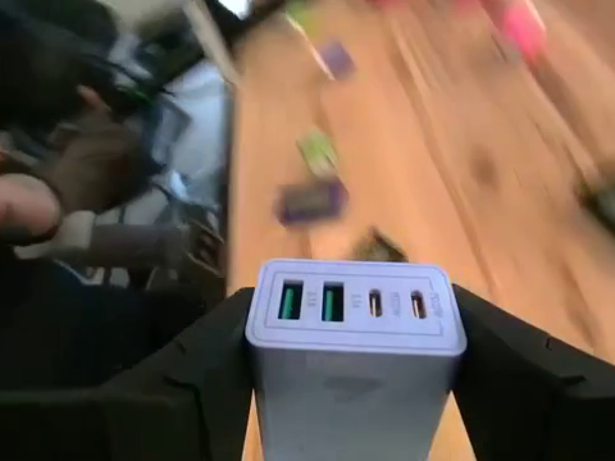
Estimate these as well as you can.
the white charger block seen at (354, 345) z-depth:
9 cm
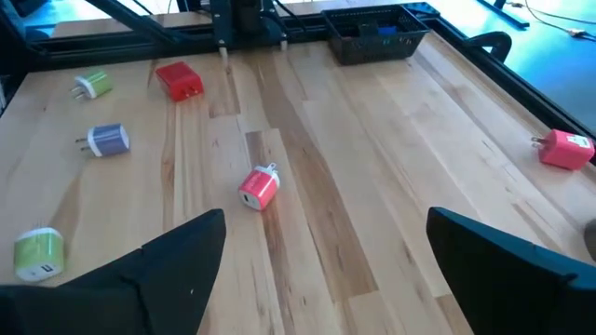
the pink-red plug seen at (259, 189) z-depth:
30 cm
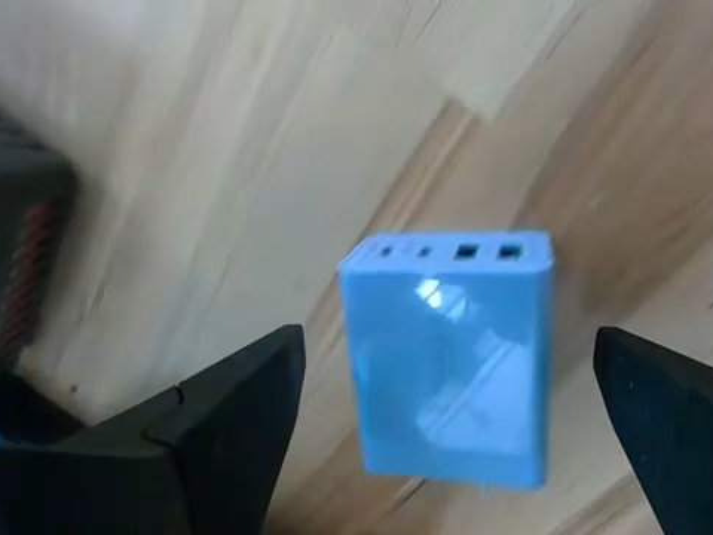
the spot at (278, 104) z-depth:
12 cm
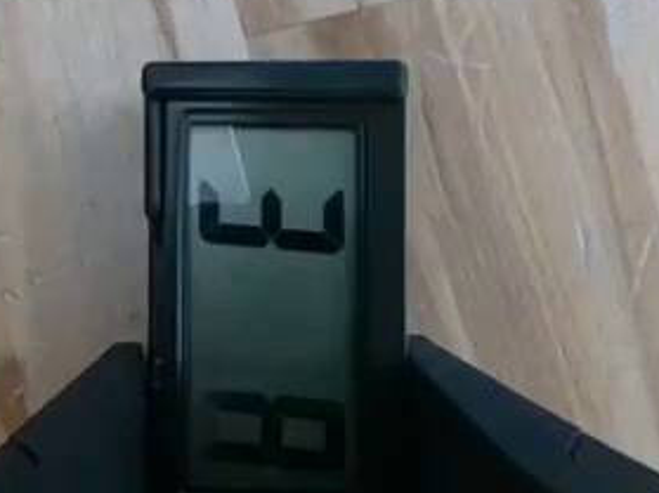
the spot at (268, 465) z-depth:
9 cm
